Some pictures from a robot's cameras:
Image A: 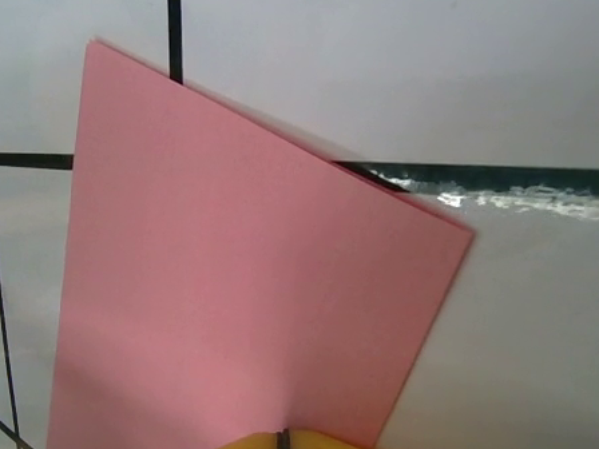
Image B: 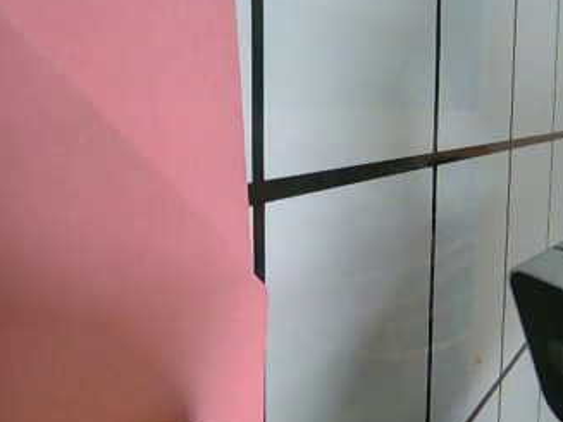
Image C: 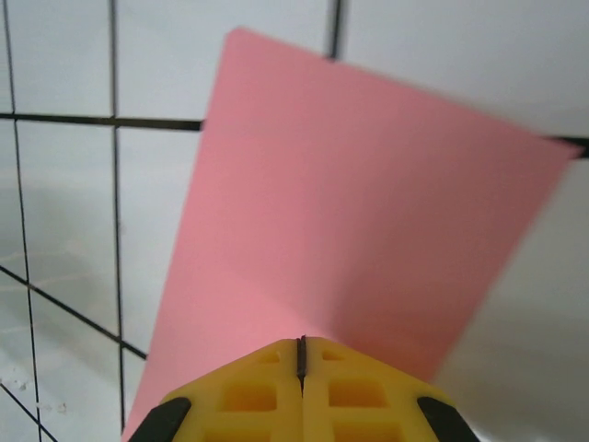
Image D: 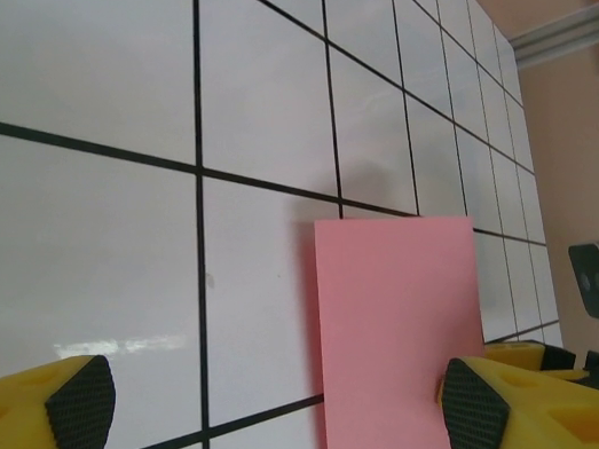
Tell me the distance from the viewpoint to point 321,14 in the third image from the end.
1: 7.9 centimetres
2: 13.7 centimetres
2
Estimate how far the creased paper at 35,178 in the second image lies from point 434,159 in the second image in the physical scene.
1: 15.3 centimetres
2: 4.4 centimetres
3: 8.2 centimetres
1
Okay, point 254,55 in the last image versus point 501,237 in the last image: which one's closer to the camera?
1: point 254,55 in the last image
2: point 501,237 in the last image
1
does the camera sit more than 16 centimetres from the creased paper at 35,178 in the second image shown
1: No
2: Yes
1
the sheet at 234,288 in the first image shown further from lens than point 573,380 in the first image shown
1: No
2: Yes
2
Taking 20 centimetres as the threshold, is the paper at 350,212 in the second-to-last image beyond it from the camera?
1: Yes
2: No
2
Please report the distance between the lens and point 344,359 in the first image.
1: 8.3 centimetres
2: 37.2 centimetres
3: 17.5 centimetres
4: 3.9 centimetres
1
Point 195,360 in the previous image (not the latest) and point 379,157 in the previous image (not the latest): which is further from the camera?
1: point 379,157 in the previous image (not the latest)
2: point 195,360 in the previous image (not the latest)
2
